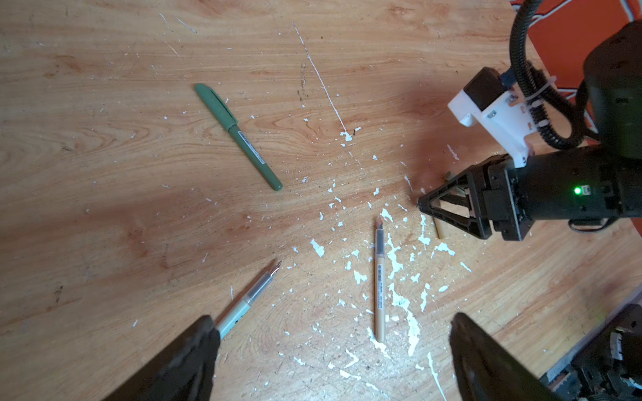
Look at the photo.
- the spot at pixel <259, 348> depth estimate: 8.9 in
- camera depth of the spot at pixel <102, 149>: 9.1 in
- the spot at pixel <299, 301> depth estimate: 9.6 in
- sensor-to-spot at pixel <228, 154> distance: 10.3 in
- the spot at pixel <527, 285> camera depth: 13.0 in
